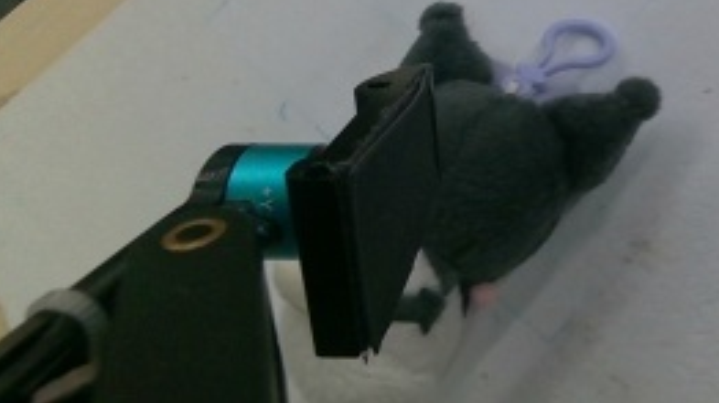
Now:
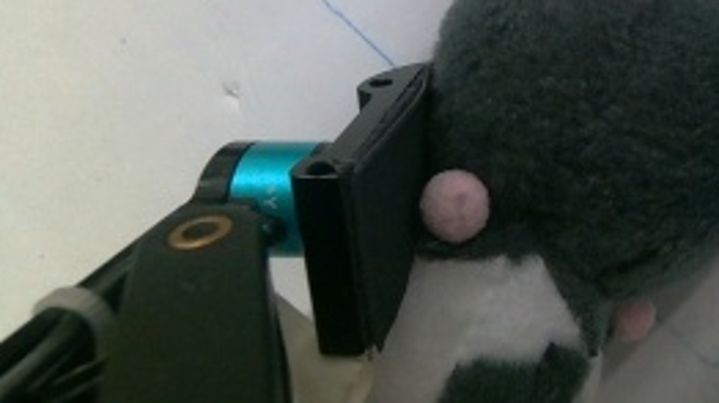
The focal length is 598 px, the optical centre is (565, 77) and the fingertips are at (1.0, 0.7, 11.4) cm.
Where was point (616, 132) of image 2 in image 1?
[453, 178]
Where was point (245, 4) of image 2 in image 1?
[271, 135]
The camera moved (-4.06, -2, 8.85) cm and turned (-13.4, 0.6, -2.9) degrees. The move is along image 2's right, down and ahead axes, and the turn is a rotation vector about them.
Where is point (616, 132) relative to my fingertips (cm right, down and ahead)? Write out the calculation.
Match in image 1: (453, 178)
Lens distortion: small
Corrected for the turn = (453, 178) rotated by (13.4, -0.6, 2.9) degrees = (446, 31)
Disparity in x = 446 − 616 = -170 px
Pixels from centre = 446 − 565 = -119 px
Depth = (focal length × move right − pixels from centre × move ahead) / disparity = (598 × (-4.06) − (-119) × 8.85) / (-170) = (-2427.88 − (-1053.15)) / (-170) = -1374.73 / (-170) = 8.1 cm
Right of the camera = (x − centre x) × depth / focal length = (616 − 565) × 8.1 / 598 = 0.7 cm
Down from the camera = (y − centre y) × depth / focal length = (132 − 77) × 8.1 / 598 = 0.7 cm
From the fingertips = (right, down, depth) − fingertips = (0.7, 0.7, 8.1) − (1.0, 0.7, 11.4) = (-0.3, 0.0, -3.3) cm
Between the fingers? maybe
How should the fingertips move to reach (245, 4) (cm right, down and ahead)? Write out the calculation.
Match in image 1: (271, 135)
Lens distortion: small, but the point shifts too little to triangulate reliably
Estimated depth ≈ 15.0 cm
Right of the camera = (x − centre x) × depth / focal length = (245 − 565) × 15.0 / 598 = -8.0 cm
Down from the camera = (y − centre y) × depth / focal length = (4 − 77) × 15.0 / 598 = -1.8 cm
From the fingertips = (right, down, depth) − fingertips = (-8.0, -1.8, 15.0) − (1.0, 0.7, 11.4) = (-9.0, -2.5, 3.6) cm
Between the fingers? no
